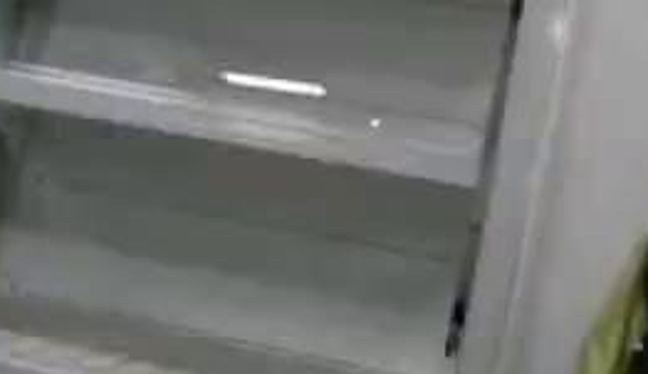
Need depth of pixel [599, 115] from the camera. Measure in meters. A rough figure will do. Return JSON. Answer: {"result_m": 1.4}
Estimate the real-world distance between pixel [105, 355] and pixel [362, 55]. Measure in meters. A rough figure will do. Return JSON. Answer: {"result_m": 0.6}
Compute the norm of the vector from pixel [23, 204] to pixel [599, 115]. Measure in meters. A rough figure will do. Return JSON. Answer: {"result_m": 1.0}
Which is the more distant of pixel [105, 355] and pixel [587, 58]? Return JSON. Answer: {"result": "pixel [587, 58]"}
